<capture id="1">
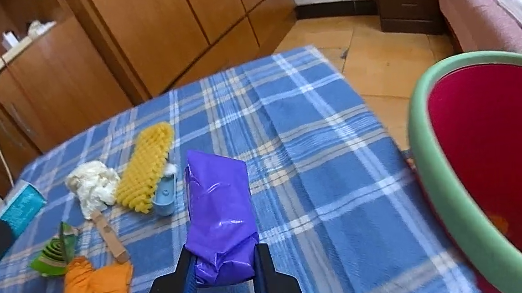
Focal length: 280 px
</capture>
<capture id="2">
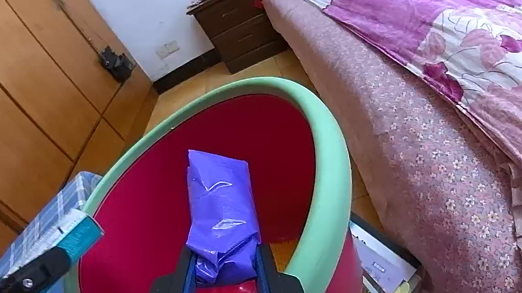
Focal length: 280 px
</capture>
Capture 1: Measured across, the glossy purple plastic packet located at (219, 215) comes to 31 millimetres.
